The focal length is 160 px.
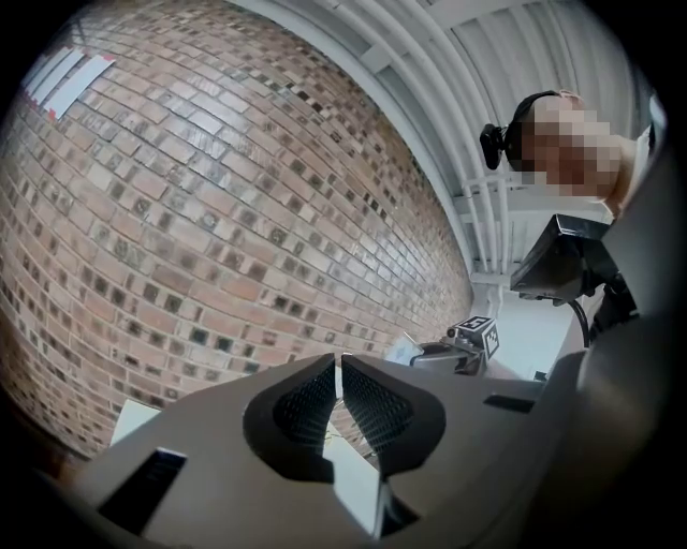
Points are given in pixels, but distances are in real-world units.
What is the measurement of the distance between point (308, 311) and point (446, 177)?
206.6 cm

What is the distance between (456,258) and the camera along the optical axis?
1592mm

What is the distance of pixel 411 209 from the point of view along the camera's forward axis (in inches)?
36.03

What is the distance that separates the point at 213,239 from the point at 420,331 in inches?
53.82

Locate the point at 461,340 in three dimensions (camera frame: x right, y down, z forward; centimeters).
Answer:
(22.8, 13.0, 24.4)

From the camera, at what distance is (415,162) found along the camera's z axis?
94.2cm

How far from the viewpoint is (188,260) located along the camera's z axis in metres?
0.337

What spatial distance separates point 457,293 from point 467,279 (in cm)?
58.1

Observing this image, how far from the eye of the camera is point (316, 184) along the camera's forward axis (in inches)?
21.04

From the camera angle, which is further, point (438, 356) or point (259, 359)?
point (259, 359)

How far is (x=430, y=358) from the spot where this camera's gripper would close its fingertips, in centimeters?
19.7

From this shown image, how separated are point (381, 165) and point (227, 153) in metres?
0.693

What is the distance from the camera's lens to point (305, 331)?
1.844ft

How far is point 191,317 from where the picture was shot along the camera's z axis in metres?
0.347

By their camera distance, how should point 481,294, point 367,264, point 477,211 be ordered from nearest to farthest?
point 367,264 → point 477,211 → point 481,294

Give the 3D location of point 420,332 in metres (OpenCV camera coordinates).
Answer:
(0.642, 0.490, 1.141)

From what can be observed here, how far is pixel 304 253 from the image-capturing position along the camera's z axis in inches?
21.07

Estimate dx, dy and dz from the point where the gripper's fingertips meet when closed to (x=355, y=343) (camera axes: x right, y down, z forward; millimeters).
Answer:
(75, 293, 612)

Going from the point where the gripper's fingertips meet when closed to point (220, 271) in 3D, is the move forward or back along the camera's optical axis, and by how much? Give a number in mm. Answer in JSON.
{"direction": "forward", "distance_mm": 280}

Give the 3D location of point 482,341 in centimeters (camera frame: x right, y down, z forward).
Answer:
(24.4, 12.1, 20.7)

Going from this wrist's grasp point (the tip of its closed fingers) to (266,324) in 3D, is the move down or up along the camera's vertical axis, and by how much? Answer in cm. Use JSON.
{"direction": "down", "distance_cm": 11.9}

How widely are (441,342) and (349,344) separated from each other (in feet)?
1.603

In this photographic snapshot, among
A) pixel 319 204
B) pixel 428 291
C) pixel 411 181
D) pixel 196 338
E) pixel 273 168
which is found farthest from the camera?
pixel 428 291

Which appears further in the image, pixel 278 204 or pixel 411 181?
pixel 411 181

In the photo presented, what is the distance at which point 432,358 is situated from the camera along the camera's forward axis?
218mm

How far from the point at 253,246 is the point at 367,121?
0.838m

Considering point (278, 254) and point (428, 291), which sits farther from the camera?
point (428, 291)
